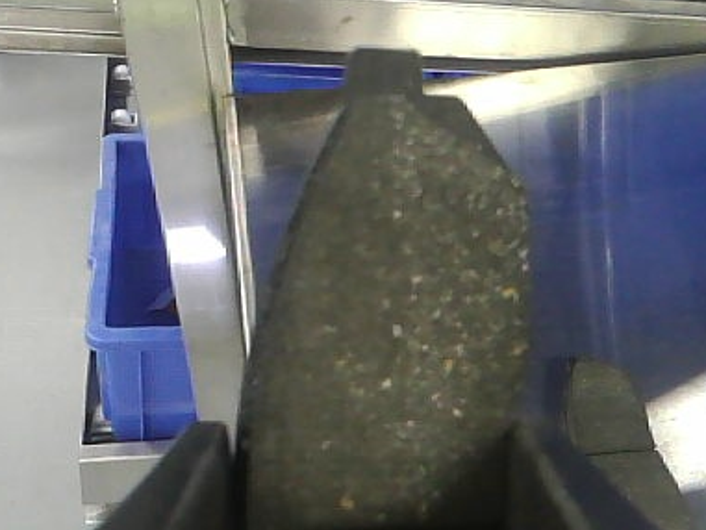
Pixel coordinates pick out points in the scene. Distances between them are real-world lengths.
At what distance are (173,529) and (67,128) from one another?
80.93 inches

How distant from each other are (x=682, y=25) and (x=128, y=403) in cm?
59.9

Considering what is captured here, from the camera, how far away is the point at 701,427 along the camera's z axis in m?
0.388

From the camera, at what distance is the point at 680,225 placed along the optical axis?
496 mm

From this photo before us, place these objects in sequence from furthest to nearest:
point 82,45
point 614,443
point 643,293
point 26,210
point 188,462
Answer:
point 26,210 > point 82,45 > point 643,293 > point 614,443 > point 188,462

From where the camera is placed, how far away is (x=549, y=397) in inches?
15.80

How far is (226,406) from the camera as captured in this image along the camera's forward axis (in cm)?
78.2

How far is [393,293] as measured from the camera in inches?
4.27

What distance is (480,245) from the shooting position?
0.362 ft

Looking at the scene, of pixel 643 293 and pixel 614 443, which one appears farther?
pixel 643 293

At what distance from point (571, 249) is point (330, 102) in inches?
7.90

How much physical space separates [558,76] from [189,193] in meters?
0.269

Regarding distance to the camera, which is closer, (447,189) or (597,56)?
(447,189)

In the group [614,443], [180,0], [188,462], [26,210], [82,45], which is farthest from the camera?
[26,210]

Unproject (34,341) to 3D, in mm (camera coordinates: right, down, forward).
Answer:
(-523, 126, 1522)

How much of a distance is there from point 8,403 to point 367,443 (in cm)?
142.8

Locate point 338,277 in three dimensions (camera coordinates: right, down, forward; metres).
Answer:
(-0.002, 0.001, 0.108)

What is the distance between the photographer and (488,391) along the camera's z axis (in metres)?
0.110

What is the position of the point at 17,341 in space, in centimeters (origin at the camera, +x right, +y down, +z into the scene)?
(-55.0, 12.6, 152.2)

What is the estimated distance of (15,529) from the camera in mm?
1250

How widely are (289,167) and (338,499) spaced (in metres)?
0.444

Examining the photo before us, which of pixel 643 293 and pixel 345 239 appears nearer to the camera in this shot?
pixel 345 239

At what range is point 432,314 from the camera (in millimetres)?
109
